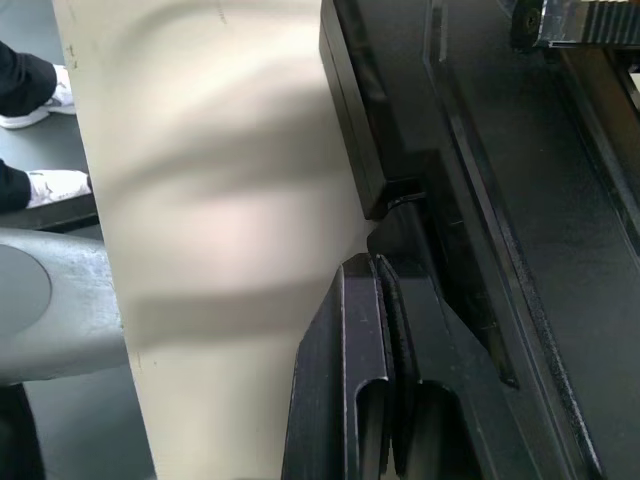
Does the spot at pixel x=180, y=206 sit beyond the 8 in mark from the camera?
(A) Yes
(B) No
(B) No
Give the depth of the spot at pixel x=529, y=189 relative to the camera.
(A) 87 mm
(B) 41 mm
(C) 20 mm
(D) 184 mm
(A) 87 mm
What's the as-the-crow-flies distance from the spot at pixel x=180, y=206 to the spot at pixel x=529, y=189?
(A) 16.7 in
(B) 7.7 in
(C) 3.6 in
(C) 3.6 in
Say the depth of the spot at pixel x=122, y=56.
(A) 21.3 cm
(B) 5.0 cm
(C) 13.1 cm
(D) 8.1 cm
(C) 13.1 cm
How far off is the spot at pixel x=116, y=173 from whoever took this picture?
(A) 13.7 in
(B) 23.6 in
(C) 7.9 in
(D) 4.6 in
(D) 4.6 in
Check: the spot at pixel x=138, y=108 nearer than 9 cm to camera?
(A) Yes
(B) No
(B) No
